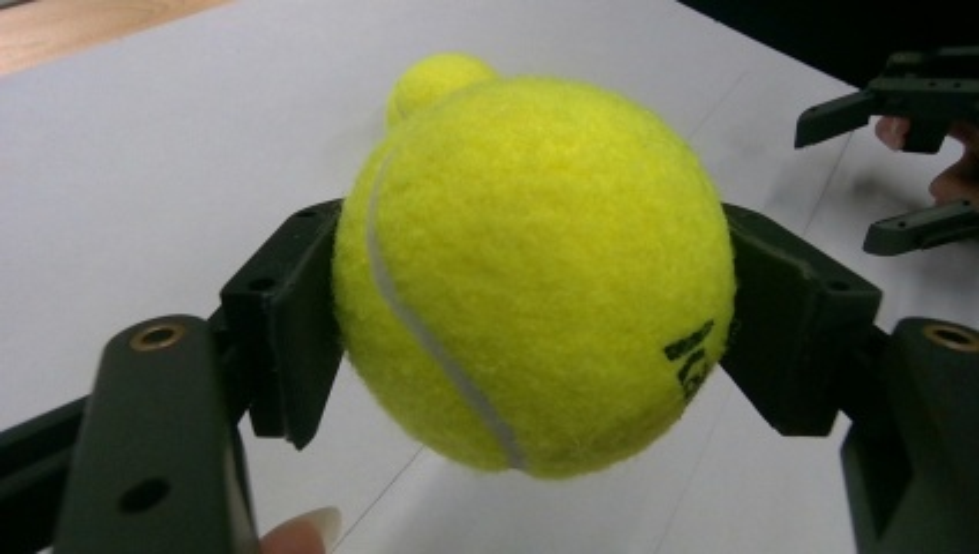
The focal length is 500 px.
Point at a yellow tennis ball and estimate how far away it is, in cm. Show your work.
Pixel: (446, 72)
Edges: (387, 102), (479, 58)
Apparent size = √((479 - 387)² + (102 - 58)²) = 102 px
True size ≈ 4.9 cm
Depth = focal length × true size / apparent size = 500 × 4.9 / 102 = 24.0 cm
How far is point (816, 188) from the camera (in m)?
0.339
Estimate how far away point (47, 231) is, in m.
0.219
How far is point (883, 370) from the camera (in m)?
0.070
